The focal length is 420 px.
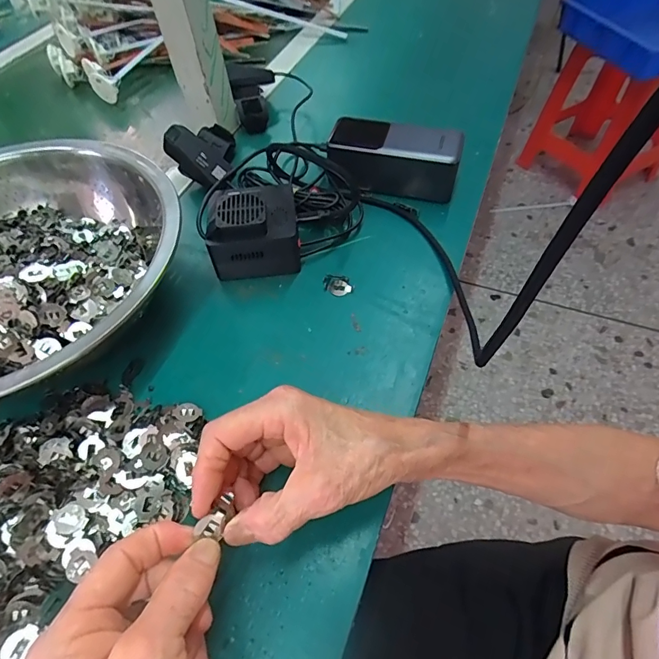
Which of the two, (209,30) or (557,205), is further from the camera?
(557,205)

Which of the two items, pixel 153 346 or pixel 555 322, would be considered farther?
pixel 555 322

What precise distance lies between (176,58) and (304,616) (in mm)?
509

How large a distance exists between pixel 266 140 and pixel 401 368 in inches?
14.39

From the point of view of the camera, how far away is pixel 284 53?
0.650m

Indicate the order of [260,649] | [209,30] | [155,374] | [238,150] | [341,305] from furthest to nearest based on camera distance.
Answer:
[238,150]
[209,30]
[341,305]
[155,374]
[260,649]

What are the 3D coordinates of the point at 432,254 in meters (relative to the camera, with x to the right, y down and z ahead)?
(0.095, -0.069, 0.388)

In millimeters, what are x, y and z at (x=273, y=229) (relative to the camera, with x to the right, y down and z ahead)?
(-47, -84, 353)

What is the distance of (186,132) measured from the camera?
0.422 m

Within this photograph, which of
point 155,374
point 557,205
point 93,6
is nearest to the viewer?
point 155,374

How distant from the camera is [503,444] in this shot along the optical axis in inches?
10.45

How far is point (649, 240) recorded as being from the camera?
1.438m

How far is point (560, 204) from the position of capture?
5.184 feet

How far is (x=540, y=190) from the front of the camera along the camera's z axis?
1.646m

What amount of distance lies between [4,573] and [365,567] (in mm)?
207

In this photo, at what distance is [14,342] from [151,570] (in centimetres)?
18.5

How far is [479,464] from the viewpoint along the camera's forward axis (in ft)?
0.869

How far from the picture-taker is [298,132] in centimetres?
56.5

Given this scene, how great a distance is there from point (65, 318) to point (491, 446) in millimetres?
303

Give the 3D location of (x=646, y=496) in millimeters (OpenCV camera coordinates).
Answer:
(215, 113, 286)

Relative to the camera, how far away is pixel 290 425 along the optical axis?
22.4 cm

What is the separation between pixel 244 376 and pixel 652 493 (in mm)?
297

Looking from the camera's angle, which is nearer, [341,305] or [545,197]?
[341,305]
